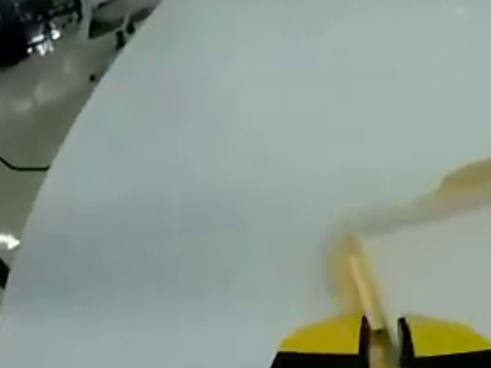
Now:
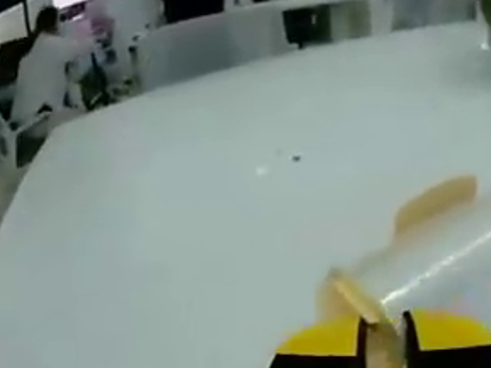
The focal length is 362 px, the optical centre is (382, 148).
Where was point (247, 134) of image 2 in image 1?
out of view
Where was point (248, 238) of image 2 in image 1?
[477, 57]
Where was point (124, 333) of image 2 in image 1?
[350, 107]
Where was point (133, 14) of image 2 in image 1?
out of view
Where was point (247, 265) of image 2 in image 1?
[485, 73]
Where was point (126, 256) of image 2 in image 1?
[334, 51]
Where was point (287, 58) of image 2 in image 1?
out of view
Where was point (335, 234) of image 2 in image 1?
out of view
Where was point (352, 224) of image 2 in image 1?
out of view
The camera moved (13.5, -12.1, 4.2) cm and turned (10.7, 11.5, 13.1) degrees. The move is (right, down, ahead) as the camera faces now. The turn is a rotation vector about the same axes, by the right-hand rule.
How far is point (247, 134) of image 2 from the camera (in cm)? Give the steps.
Same point in image 1: out of view, so can't triangulate
Depth ≈ 52.5 cm
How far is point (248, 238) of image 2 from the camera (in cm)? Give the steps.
Same point in image 1: (477, 57)
Lens distortion: too large to triangulate
Depth ≈ 32.0 cm
